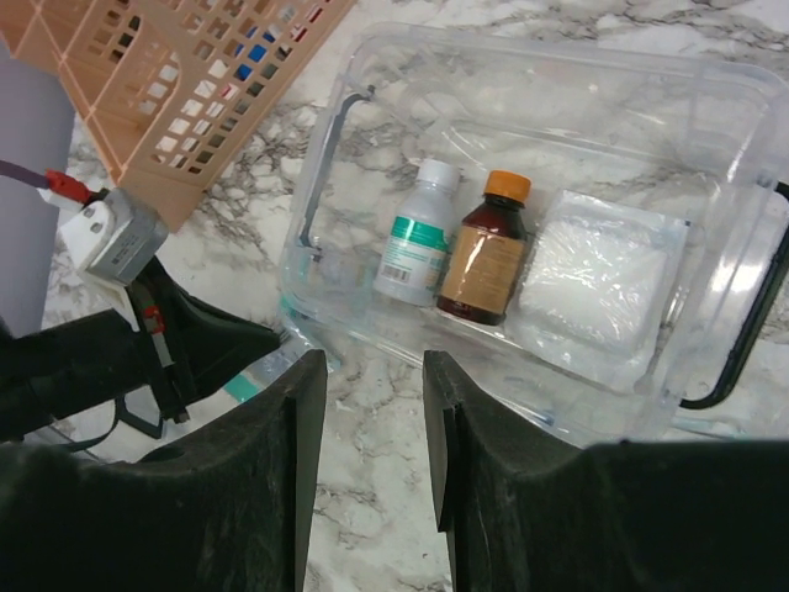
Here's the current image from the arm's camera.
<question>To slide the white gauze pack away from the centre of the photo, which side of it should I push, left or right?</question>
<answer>left</answer>
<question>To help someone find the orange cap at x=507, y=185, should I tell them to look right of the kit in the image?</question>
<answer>yes</answer>
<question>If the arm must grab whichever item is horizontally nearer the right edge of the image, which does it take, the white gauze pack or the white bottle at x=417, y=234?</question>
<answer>the white gauze pack</answer>
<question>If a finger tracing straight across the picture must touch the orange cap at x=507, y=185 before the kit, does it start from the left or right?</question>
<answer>right</answer>
